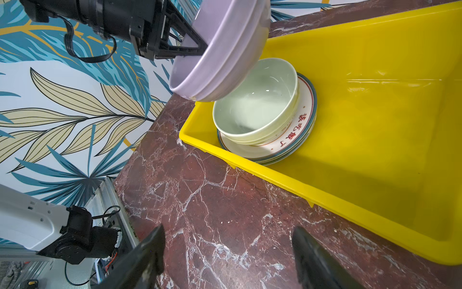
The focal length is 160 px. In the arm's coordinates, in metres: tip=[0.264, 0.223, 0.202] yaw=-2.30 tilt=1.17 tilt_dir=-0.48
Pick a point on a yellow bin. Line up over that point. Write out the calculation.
Yellow bin: at (376, 165)
Where the gripper would land: (292, 253)
Offset right in the image ~ 0.135 m
Offset up in the image ~ 0.089 m
Image right, in the arm's axes = (cos(yaw), sin(yaw)) = (cos(-2.30), sin(-2.30)) = (-0.666, -0.746)
Image up, in the arm's axes = (-sin(yaw), cos(yaw)) = (0.746, -0.666)
Move = offset right * image right + offset up * image up = 0.135 * (-0.666, -0.746) + 0.089 * (0.746, -0.666) = (-0.024, -0.160) m
Goal = tip + move = (0.264, 0.223) + (-0.024, -0.160) = (0.240, 0.063) m
Length of the move = sqrt((-0.024)**2 + (-0.160)**2) = 0.162 m
Lined up before moving (within 0.02 m)? 0.162 >= 0.02, so no
